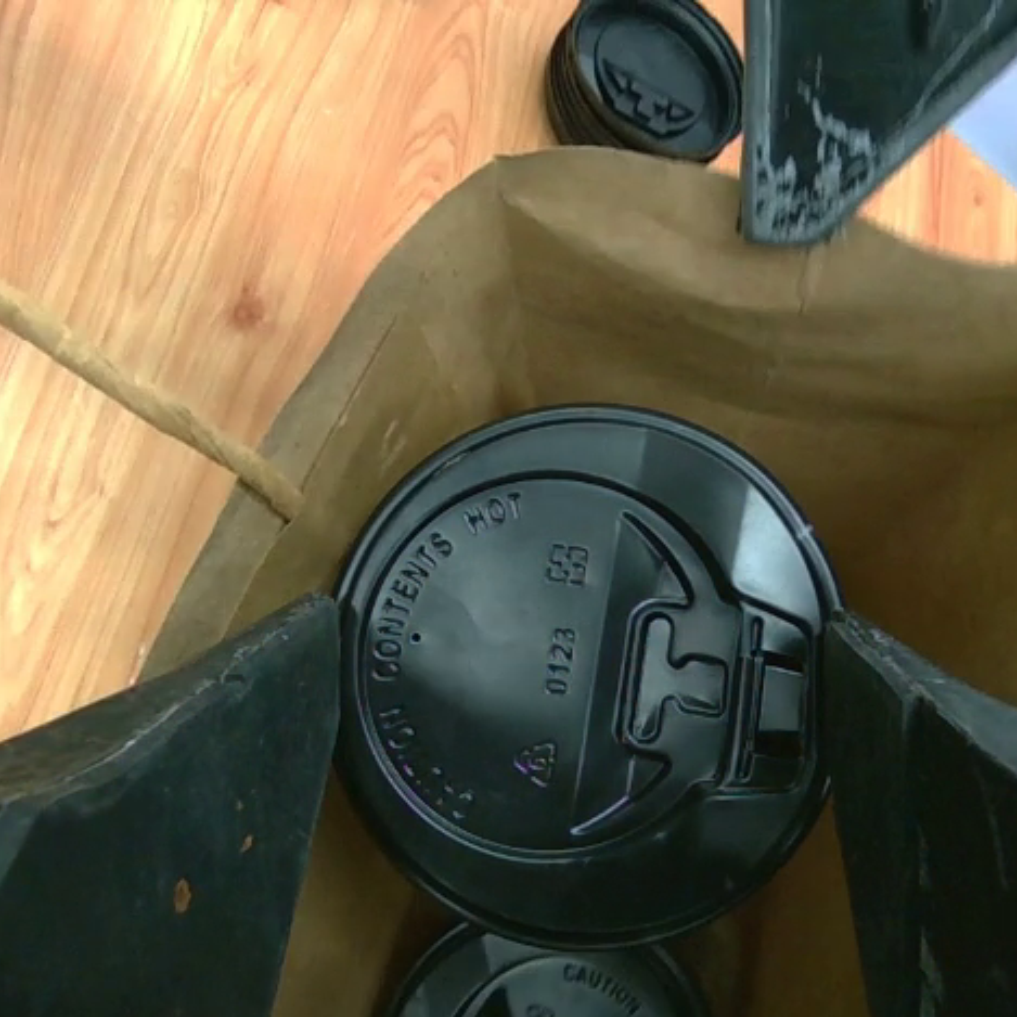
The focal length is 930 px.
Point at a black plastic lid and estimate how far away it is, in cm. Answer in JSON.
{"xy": [588, 597], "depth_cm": 14.5}
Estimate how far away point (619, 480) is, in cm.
14.7
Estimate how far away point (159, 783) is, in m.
0.089
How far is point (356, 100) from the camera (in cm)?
38.1
